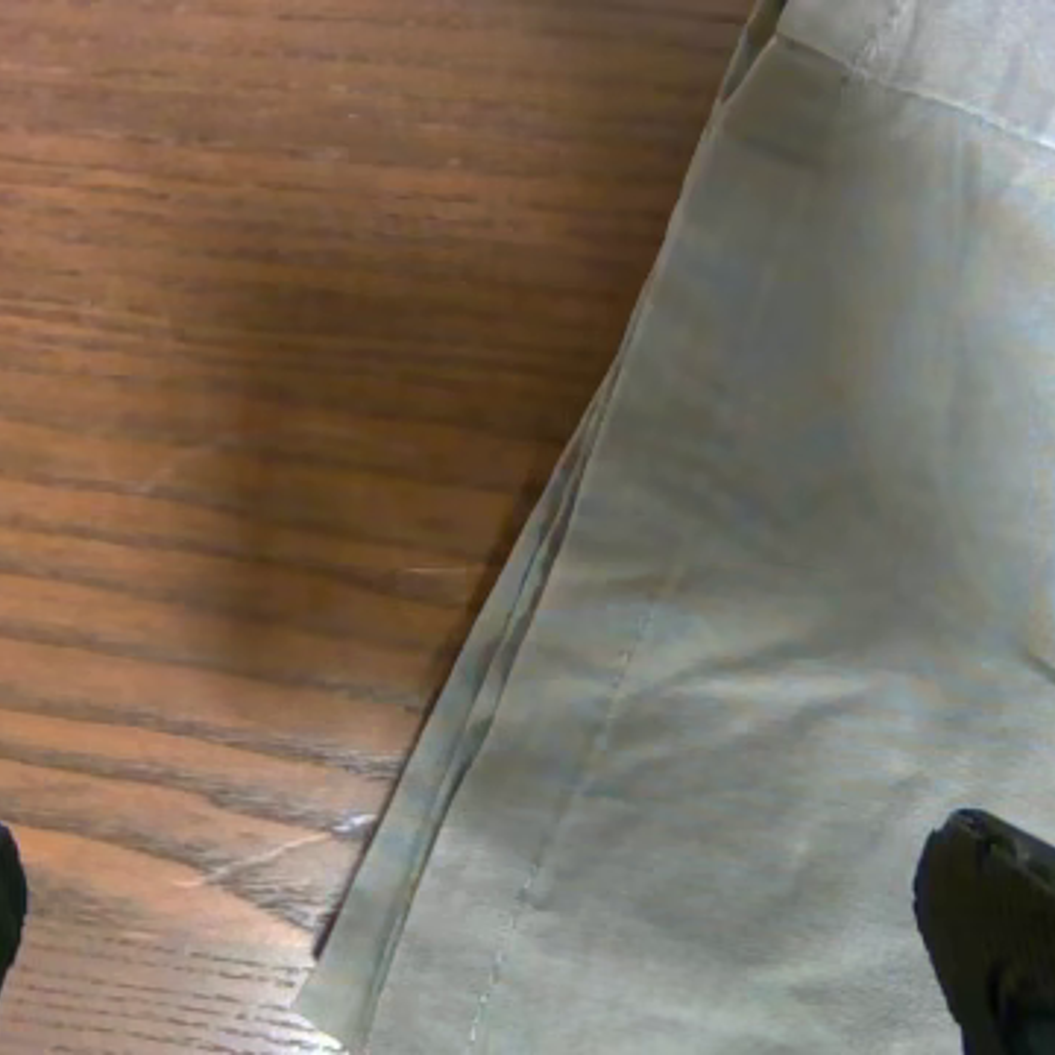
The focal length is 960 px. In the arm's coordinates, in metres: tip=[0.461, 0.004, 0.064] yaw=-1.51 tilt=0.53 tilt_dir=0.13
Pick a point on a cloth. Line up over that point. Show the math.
Cloth: at (956, 555)
Spot straight below the gripper: (483, 752)
Offset right in the picture ≈ 0.081 m
Offset up in the picture ≈ 0.035 m
Picture right, in the arm's axes = (cos(yaw), sin(yaw)) = (cos(-1.51), sin(-1.51)) = (0.061, -0.998)
Picture up, in the arm's axes = (-sin(yaw), cos(yaw)) = (0.998, 0.061)
Move = offset right × picture right + offset up × picture up = 0.081 × (0.061, -0.998) + 0.035 × (0.998, 0.061) = (0.040, -0.079) m
Goal = tip + move = (0.461, 0.004) + (0.040, -0.079) = (0.501, -0.075) m
Distance to move = √(0.040² + (-0.079)²) = 0.089 m
Lined up before moving (within 0.02 m)? 0.089 ≥ 0.02, so no
